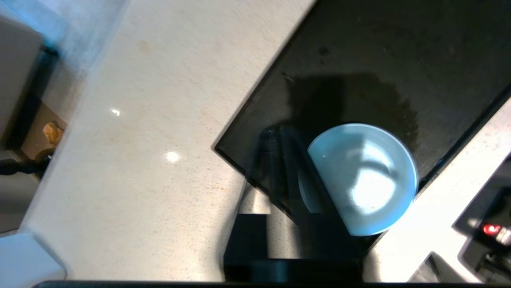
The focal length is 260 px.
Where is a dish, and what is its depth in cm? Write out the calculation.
Pixel: (367, 175)
Opposite edges: (344, 124), (394, 222)
Size in the image = √((394 - 344)² + (222 - 124)²) = 110 px
Real size ≈ 12.3 cm
Distance from the camera = focal length · real size / size in the image = 260 · 12.3 / 110 = 29.1 cm
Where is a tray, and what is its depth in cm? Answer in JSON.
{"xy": [359, 48], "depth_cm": 33.9}
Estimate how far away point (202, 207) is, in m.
0.41
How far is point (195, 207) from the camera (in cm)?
40.9
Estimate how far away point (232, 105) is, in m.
0.40
